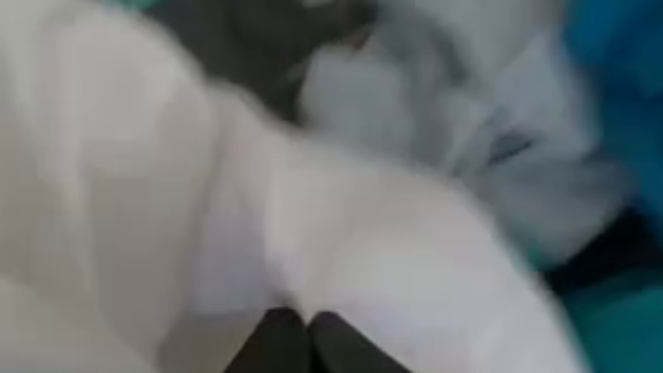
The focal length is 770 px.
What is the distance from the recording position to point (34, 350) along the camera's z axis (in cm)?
13.3

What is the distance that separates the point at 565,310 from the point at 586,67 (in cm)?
10.3

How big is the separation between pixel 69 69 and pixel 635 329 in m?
0.258

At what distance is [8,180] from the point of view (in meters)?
0.144

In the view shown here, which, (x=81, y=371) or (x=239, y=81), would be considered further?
(x=239, y=81)

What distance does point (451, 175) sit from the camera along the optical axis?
293mm

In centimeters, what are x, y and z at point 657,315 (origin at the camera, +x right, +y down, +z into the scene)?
(12.8, 5.2, 31.9)

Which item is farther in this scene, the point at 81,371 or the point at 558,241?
the point at 558,241

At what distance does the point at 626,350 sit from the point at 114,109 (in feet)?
0.833

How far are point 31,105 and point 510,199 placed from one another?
0.222 m

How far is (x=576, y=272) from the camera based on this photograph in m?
0.345

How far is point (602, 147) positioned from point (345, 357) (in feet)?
0.774

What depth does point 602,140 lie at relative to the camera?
296 millimetres

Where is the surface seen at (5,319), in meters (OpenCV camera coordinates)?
(-0.061, 0.025, 0.134)

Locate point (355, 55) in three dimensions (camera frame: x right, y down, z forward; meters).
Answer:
(0.008, -0.049, 0.292)

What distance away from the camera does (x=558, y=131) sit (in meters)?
0.292

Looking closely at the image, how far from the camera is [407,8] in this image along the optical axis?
0.936 feet

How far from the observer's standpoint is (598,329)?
1.064 feet

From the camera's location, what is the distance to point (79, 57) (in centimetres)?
14.9

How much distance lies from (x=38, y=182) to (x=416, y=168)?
17.3cm
